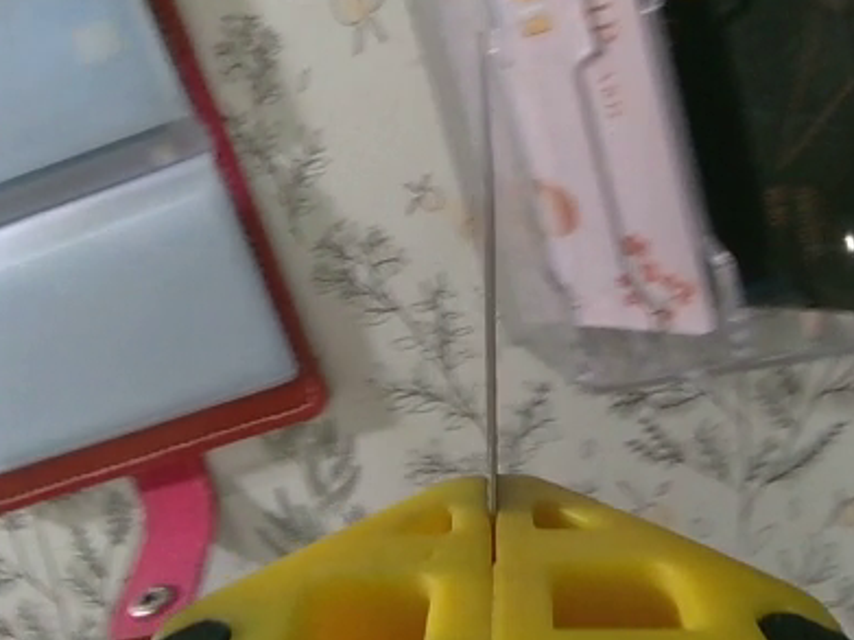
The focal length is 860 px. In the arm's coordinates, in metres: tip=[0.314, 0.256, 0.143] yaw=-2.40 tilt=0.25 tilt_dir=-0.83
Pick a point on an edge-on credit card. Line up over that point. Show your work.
Edge-on credit card: at (492, 326)
Going straight down, the gripper lands at: (483, 239)
Gap right in the picture ≈ 0.002 m
Gap up in the picture ≈ -0.022 m
Picture right, in the arm's axes = (cos(yaw), sin(yaw)) = (cos(-2.40), sin(-2.40)) = (-0.737, -0.675)
Picture up, in the arm's axes = (-sin(yaw), cos(yaw)) = (0.675, -0.737)
Move = gap right × picture right + gap up × picture up = 0.002 × (-0.737, -0.675) + (-0.022) × (0.675, -0.737) = (-0.016, 0.015) m
Goal = tip + move = (0.314, 0.256) + (-0.016, 0.015) = (0.298, 0.271) m
Distance to move = √((-0.016)² + 0.015²) = 0.022 m
Lined up to begin with (within 0.02 m)? 0.022 ≥ 0.02, so no
